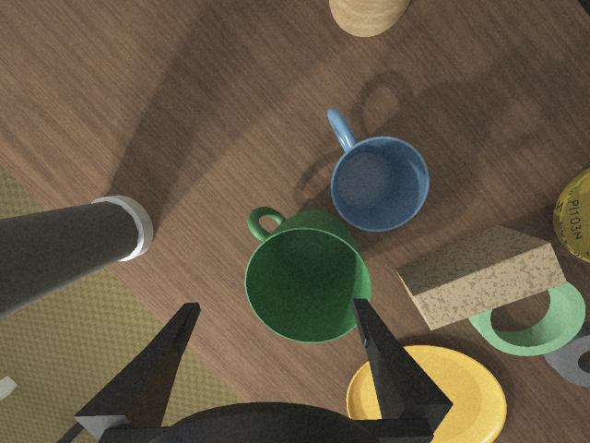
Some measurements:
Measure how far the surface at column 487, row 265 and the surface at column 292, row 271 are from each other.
195 mm
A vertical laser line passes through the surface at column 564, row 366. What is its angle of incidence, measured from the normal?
1 degree
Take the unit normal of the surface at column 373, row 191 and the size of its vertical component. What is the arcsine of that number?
90 degrees
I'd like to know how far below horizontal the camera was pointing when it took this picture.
74 degrees
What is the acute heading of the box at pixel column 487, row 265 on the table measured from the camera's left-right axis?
30 degrees
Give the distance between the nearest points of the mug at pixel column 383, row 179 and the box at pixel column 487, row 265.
74 mm
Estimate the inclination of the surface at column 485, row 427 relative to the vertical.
62 degrees
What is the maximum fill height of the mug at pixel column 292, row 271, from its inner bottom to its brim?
113 mm
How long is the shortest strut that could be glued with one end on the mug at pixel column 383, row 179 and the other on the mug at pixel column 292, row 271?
7 mm
